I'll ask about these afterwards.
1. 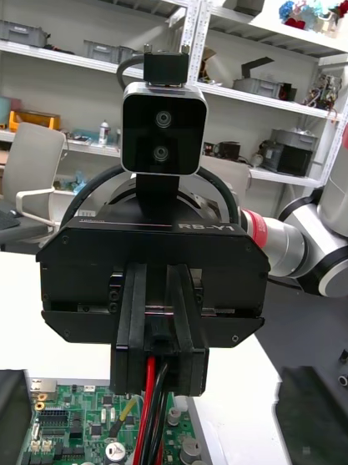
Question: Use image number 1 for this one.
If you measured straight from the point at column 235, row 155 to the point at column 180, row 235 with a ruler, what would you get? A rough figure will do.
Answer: Approximately 2.9 meters.

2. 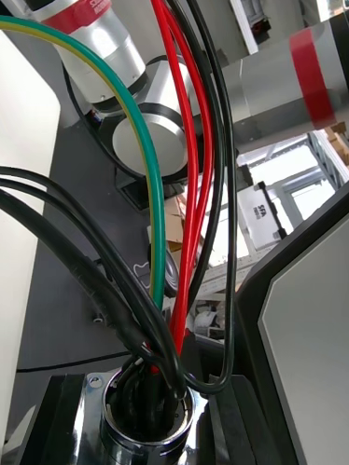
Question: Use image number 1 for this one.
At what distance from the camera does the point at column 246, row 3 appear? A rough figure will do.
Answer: Approximately 2.0 meters.

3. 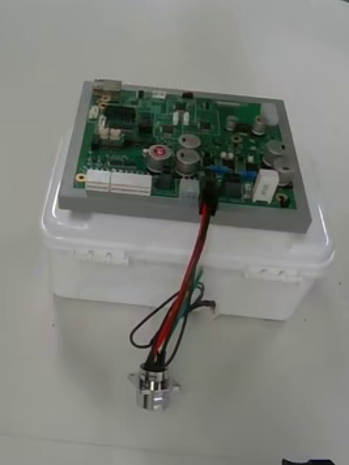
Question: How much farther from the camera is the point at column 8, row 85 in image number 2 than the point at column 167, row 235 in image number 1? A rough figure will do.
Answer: 0.5 meters.

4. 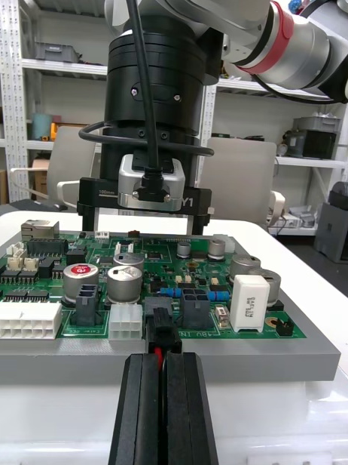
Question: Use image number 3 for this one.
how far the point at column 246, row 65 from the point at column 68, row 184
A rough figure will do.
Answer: Approximately 0.5 meters.

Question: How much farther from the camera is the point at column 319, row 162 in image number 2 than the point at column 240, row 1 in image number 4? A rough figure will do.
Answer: 3.3 meters.

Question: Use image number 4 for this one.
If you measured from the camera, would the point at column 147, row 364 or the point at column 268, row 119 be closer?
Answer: The point at column 147, row 364.

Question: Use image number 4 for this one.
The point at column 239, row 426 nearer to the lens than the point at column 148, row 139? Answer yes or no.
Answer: Yes.

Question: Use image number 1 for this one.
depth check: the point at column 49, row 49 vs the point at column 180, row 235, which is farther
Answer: The point at column 49, row 49.

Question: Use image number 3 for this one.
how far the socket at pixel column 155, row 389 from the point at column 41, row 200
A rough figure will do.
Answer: Approximately 0.3 meters.

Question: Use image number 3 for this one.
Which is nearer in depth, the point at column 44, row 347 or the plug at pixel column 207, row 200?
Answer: The plug at pixel column 207, row 200.

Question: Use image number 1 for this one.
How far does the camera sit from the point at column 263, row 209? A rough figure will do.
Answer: Approximately 3.2 meters.

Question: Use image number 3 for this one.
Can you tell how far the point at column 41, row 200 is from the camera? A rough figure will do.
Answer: Approximately 0.6 meters.

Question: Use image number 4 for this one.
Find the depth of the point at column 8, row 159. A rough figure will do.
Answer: Approximately 2.2 meters.

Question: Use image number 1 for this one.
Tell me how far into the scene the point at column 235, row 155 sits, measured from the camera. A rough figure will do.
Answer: Approximately 2.9 meters.

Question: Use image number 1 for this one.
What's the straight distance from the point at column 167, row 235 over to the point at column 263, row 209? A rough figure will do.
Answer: Approximately 3.1 meters.

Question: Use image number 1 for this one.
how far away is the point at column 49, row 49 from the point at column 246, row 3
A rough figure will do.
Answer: Approximately 1.3 meters.

